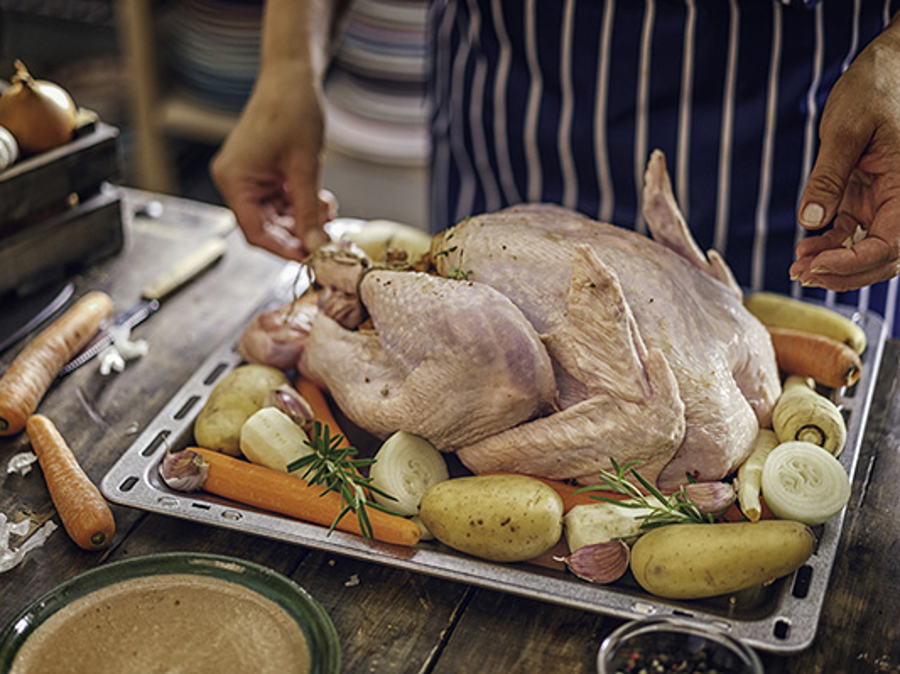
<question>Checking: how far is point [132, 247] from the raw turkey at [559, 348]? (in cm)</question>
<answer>49.2 cm</answer>
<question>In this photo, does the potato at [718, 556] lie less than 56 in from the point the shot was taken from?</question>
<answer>yes</answer>
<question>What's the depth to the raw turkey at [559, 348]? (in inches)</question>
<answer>39.7 in</answer>
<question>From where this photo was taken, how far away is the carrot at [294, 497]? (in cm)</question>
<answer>99.4 cm</answer>
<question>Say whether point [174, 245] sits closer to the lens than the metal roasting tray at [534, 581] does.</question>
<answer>no</answer>
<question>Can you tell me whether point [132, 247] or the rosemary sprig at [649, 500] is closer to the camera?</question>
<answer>the rosemary sprig at [649, 500]</answer>
